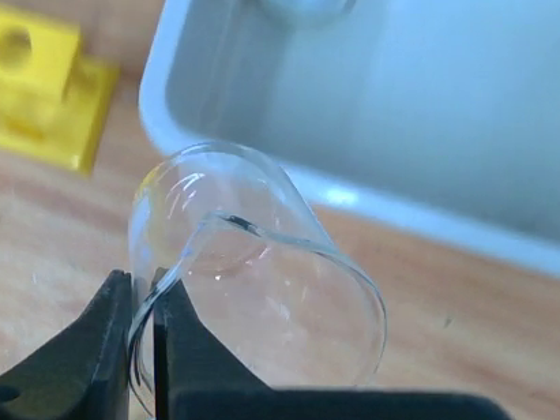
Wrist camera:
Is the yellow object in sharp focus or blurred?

Blurred

closer one? pixel 474,107 / pixel 431,221

Pixel 431,221

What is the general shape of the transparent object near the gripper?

Roughly cylindrical

What distance separates the tabletop at pixel 7,263 from the camera (cm)?

About 38.7 cm

Next, the distance between the bin at pixel 444,228 and the tabletop at pixel 7,263. (Unit: cm)

About 28.8 cm

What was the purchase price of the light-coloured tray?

The price of the tray cannot be determined from the photo.

Pixel 210,83 from pixel 474,107, distance (cm)?

About 17.6 cm

